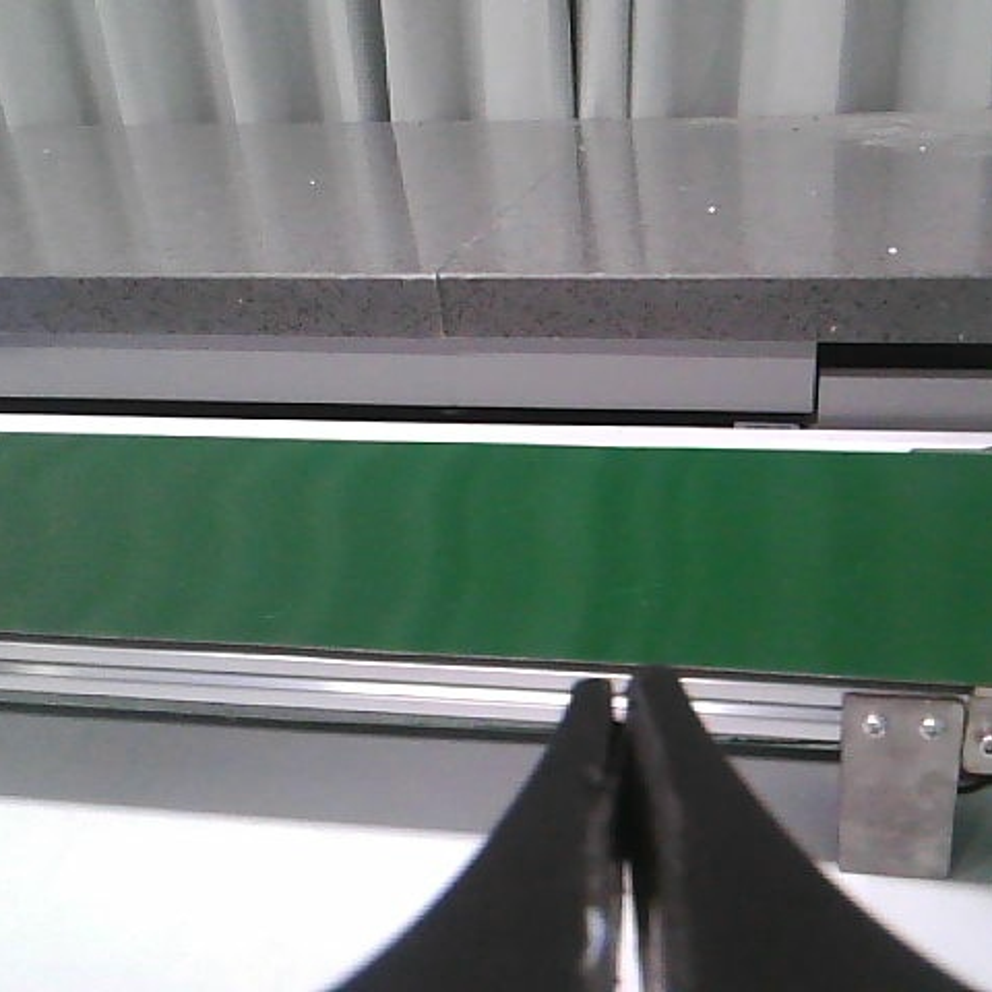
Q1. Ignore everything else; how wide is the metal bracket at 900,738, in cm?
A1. 3.2 centimeters

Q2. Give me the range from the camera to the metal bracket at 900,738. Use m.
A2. 0.294 meters

